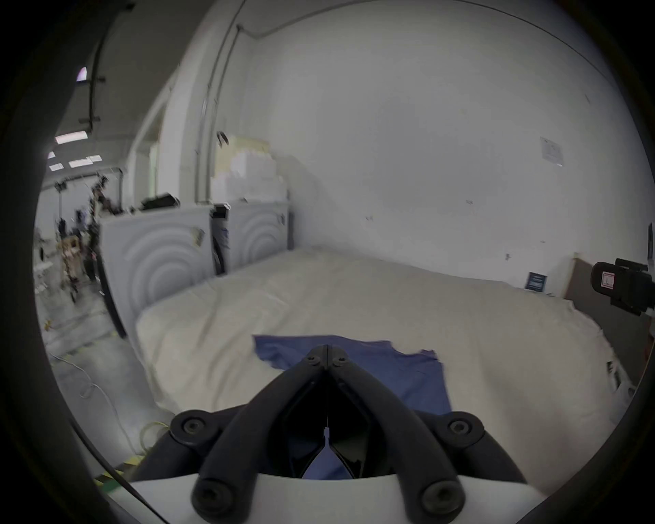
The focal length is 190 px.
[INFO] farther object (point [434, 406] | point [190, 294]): point [190, 294]
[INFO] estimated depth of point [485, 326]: 51.4cm
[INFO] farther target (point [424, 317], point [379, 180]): point [379, 180]
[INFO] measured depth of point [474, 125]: 77.9cm
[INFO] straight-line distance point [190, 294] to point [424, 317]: 87.6cm
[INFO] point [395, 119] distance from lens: 100.7cm
